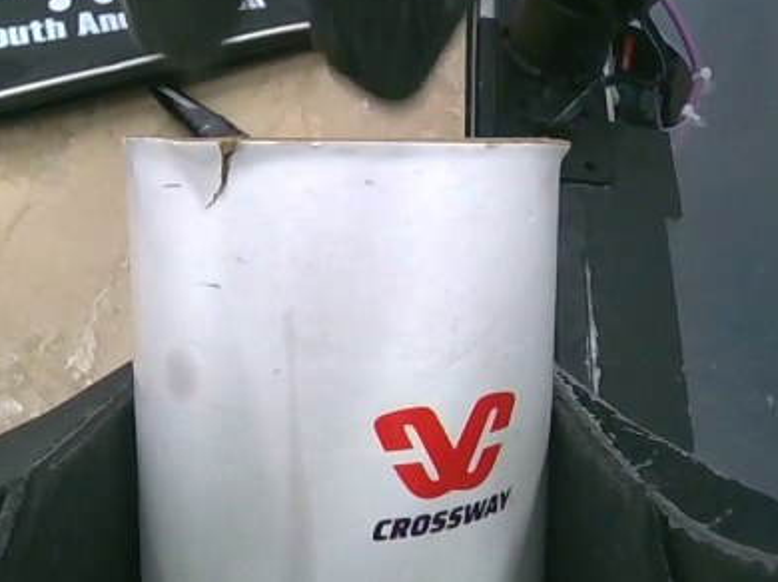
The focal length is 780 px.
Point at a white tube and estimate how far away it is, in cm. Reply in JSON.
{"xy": [344, 299], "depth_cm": 8.8}
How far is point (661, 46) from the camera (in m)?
0.507
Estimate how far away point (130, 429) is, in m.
0.114
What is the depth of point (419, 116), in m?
0.471
